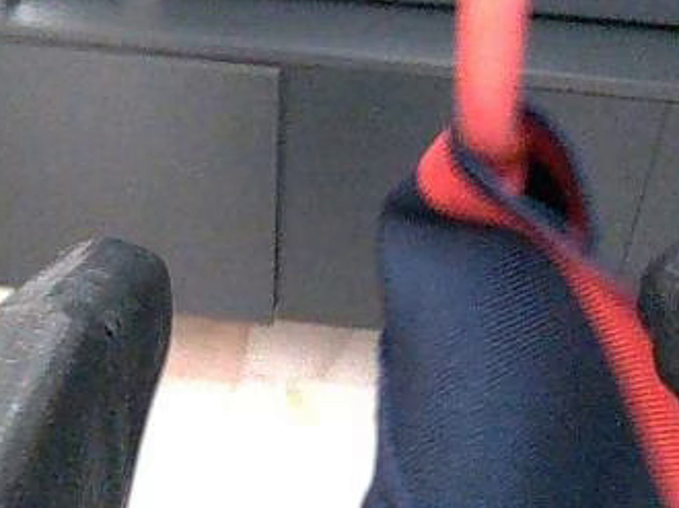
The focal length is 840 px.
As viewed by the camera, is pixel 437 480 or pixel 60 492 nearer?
pixel 60 492

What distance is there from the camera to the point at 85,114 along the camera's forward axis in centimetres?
84.1

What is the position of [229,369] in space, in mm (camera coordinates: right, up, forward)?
(-155, -162, 1181)

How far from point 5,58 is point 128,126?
136 mm

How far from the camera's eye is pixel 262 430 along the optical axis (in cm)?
109.1

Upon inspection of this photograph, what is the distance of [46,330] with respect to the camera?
71 mm

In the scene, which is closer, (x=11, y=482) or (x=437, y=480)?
(x=11, y=482)

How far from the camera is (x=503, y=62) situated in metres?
0.11

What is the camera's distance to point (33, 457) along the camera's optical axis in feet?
0.20

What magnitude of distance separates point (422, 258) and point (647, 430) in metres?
0.04

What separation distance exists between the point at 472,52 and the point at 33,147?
835mm

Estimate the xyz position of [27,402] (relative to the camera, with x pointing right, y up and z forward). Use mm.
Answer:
(-24, -11, 64)

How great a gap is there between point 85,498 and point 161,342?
27 mm

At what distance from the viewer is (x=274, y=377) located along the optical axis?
1174 mm

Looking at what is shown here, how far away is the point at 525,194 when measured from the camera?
0.13 m

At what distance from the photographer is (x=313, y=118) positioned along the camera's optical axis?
812 millimetres

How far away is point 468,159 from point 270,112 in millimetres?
716

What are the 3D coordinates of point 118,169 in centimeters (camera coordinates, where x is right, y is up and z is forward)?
(-23.1, 8.9, 86.9)

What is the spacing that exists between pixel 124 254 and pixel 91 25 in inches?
30.83

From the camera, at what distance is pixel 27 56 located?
0.82 m
